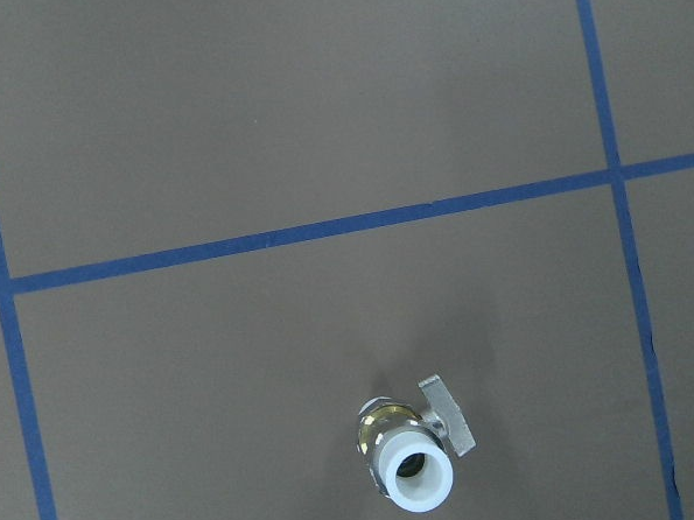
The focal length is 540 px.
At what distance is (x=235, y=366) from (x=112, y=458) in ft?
0.306

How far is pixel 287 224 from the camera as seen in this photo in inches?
13.66

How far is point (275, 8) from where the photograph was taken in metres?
0.348

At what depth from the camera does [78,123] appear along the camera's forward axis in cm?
33.1

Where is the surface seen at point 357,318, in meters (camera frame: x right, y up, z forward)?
(0.007, -0.038, 0.352)

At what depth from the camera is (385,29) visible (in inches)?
14.04

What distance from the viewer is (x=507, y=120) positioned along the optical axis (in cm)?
36.6

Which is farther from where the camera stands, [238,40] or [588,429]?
[588,429]

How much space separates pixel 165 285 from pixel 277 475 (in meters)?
0.141

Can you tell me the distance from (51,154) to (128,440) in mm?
182

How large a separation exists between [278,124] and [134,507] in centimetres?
25.8

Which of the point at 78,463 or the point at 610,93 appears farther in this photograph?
the point at 610,93

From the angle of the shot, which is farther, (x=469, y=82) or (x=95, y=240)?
(x=469, y=82)

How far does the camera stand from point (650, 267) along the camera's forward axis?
14.90 inches

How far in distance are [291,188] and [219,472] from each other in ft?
0.612

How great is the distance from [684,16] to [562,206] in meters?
0.163

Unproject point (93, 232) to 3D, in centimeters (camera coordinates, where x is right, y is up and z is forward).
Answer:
(-15.6, 1.7, 33.2)

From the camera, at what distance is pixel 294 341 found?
34.7 centimetres

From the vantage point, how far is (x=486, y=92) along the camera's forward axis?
365 millimetres

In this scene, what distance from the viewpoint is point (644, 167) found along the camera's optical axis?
1.242 ft

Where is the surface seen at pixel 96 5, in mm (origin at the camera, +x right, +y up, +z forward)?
(-155, 157, 334)
